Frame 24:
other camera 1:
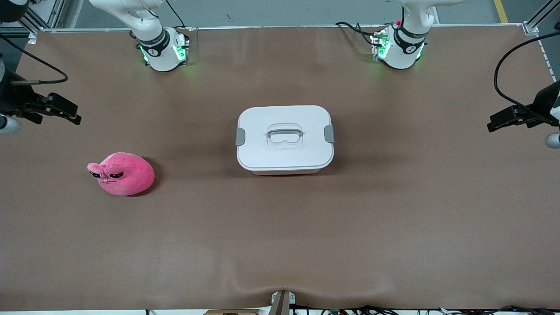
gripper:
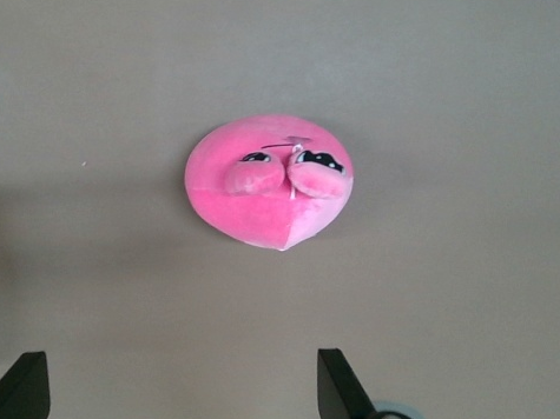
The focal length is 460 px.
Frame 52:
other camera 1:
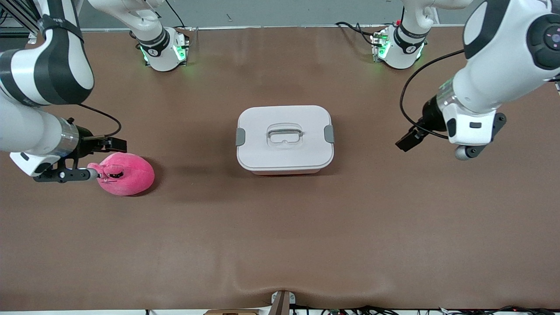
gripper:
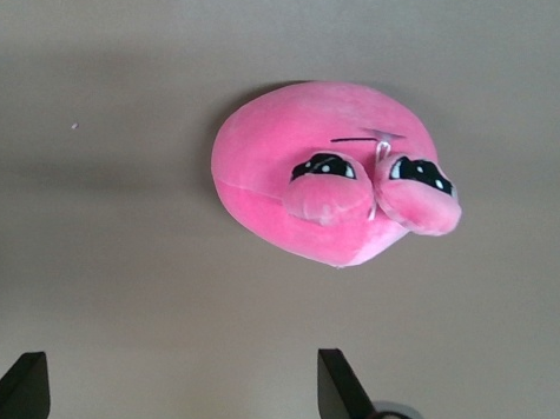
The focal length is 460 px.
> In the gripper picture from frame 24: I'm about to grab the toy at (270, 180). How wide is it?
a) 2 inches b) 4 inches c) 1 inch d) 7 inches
d
